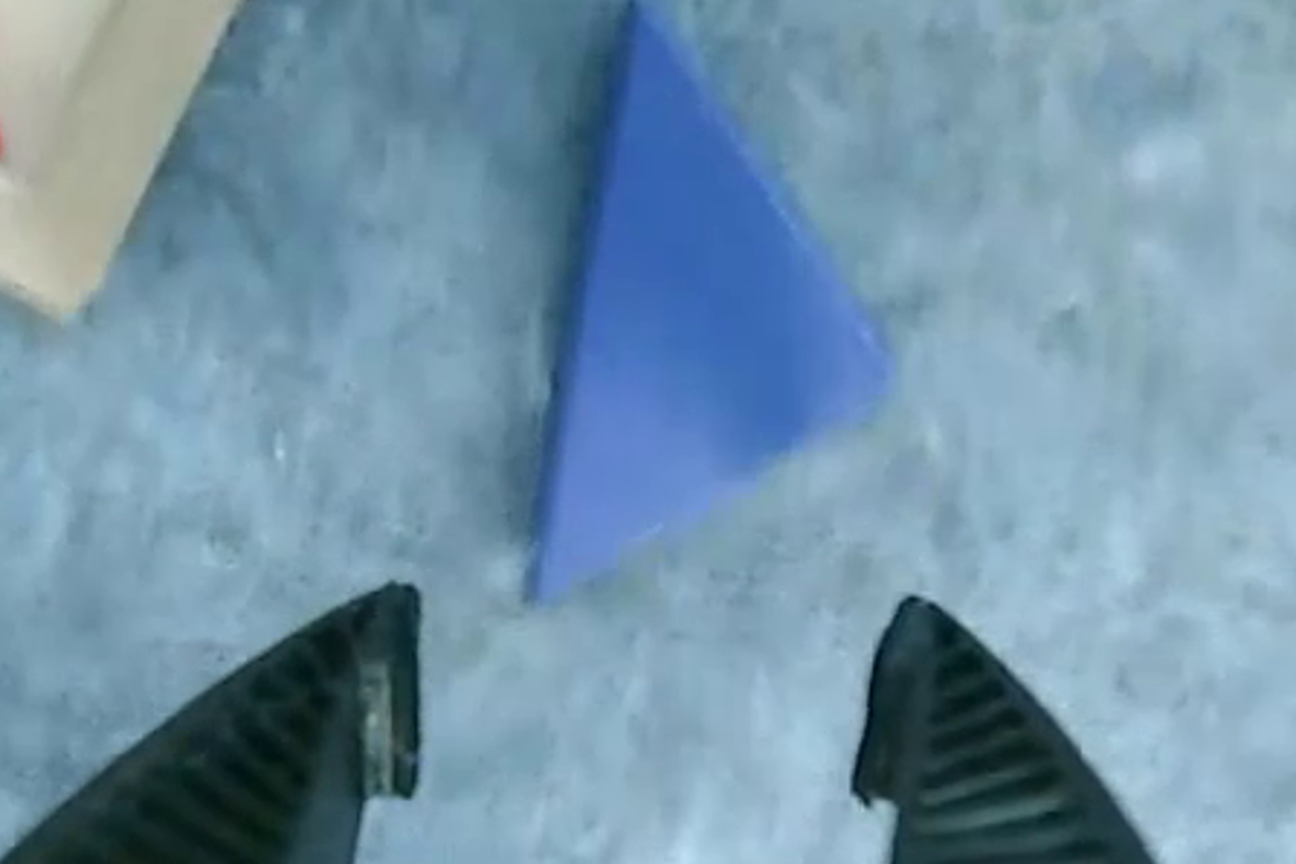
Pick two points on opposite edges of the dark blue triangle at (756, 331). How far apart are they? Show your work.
Actual size: about 3.6 cm
Edges: (570, 296), (889, 357)
Size in pixels = sqrt((889 - 570)^2 + (357 - 296)^2) = 325 px
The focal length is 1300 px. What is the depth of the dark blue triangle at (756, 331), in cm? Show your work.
Depth = focal length * actual size / size in pixels = 1300 * 3.6 / 325 = 14.4 cm
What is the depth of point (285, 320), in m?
0.14
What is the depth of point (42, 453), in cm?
15.0
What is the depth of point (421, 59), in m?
0.14
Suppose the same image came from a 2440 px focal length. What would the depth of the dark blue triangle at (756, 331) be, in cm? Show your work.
Depth = focal length * actual size / size in pixels = 2440 * 3.6 / 325 = 27.0 cm
